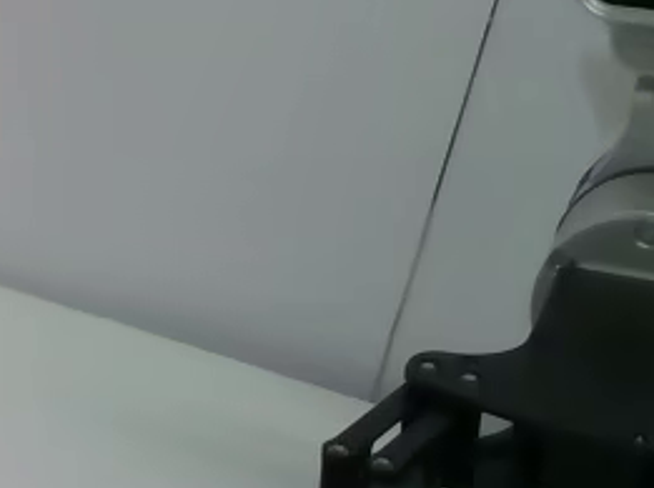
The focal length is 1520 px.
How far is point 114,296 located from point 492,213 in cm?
21.7

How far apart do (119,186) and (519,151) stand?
22.0 centimetres

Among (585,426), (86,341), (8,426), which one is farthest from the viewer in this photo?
(86,341)

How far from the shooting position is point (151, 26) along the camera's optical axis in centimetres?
82.5

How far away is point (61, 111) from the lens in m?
0.837

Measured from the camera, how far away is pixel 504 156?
0.828 meters

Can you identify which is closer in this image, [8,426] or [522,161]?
[8,426]

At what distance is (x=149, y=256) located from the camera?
2.794 feet

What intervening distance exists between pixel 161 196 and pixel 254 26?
107mm

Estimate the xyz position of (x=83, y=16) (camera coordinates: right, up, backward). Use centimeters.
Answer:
(-13.2, 12.4, -82.6)

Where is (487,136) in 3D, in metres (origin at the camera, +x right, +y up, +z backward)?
(0.086, 0.058, -0.826)

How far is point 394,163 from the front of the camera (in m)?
0.833

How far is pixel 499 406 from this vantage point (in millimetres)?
354

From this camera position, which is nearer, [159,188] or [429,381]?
[429,381]

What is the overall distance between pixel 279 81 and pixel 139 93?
0.254 feet

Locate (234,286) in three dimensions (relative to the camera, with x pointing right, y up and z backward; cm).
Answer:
(-5.2, -2.4, -85.3)

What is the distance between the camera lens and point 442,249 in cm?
84.1

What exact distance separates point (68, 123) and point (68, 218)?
5.4 cm

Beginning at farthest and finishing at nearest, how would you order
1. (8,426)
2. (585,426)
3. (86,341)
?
(86,341)
(8,426)
(585,426)

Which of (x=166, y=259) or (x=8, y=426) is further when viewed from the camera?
(x=166, y=259)

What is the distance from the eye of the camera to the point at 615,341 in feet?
1.174

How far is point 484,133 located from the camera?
82.6 centimetres

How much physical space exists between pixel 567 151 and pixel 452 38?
86 mm
